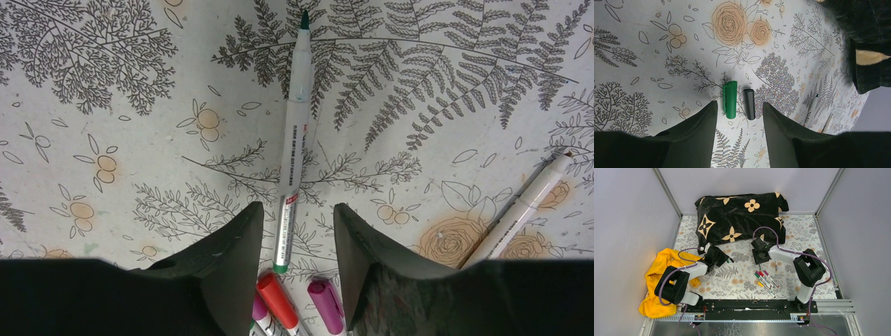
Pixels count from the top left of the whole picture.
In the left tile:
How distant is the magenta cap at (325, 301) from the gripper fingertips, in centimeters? 7.2 cm
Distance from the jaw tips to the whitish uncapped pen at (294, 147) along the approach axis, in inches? 0.7 in
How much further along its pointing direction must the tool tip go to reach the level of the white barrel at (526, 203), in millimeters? 6 mm
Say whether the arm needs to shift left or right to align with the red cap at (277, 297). left
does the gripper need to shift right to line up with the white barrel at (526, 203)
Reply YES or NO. YES
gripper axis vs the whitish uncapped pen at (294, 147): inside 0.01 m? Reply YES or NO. NO
